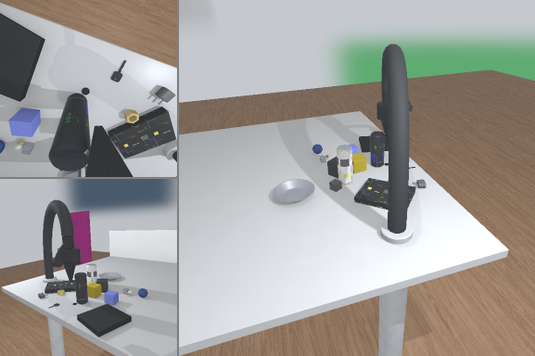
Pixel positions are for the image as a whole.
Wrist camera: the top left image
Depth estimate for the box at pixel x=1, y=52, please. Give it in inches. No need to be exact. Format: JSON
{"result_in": 6}

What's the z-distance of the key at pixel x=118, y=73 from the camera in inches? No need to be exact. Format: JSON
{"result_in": 8}

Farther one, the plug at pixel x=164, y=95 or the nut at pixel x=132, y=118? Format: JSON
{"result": "nut"}

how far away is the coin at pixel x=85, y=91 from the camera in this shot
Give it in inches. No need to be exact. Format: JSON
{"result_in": 9}

